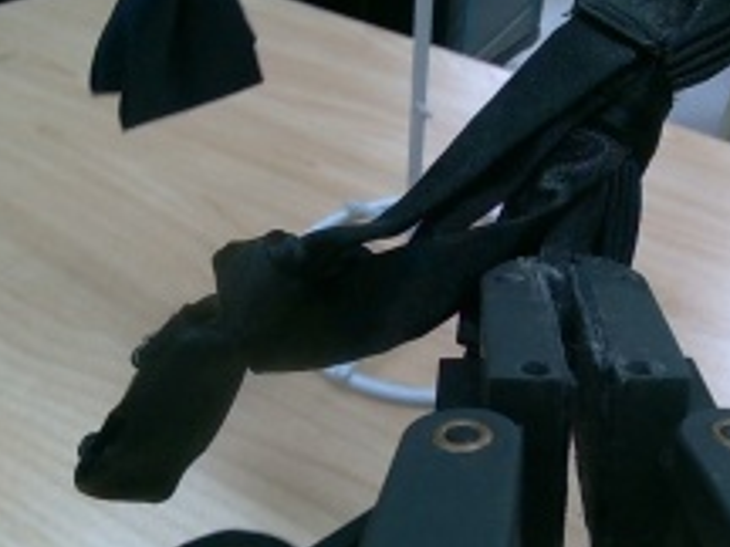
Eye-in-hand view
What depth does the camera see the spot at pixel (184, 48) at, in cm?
22.6 centimetres
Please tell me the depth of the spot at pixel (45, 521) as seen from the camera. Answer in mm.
248 millimetres
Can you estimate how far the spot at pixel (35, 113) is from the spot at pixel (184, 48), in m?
0.260 metres
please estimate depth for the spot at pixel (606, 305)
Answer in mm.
89 millimetres
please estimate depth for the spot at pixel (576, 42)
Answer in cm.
11.9 centimetres
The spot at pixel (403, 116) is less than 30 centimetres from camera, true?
no
